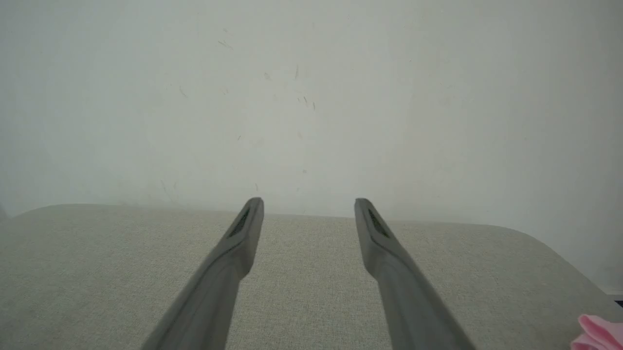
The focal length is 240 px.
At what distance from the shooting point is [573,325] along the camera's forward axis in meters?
0.229

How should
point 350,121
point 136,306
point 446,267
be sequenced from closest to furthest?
point 136,306
point 446,267
point 350,121

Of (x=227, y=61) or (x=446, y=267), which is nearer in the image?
(x=446, y=267)

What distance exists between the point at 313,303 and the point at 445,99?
465 millimetres

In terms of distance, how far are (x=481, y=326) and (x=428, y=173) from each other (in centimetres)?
36.6

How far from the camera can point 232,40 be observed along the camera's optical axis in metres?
0.486

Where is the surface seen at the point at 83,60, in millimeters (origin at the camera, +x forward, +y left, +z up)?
(532, 532, 313)

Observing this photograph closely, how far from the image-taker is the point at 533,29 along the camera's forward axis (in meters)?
0.418

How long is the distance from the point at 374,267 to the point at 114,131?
74.7 centimetres

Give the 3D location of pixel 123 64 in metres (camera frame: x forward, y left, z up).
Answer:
(0.527, 0.426, 0.293)

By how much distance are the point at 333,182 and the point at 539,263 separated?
0.386 m

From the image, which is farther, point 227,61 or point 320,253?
point 227,61

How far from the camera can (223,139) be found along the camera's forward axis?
0.566 m

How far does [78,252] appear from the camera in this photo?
0.359 m

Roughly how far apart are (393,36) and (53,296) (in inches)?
25.59

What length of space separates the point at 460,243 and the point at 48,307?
0.553 m

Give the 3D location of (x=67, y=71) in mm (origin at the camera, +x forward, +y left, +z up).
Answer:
(545, 585, 295)

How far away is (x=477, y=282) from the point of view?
298 mm

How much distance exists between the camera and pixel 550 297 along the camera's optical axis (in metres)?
0.268

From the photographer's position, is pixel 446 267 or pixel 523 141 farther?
pixel 523 141

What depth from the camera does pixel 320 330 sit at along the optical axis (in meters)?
0.230

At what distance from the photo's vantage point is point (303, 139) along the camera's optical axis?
0.544 metres

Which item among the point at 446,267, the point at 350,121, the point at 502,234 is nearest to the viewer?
the point at 446,267
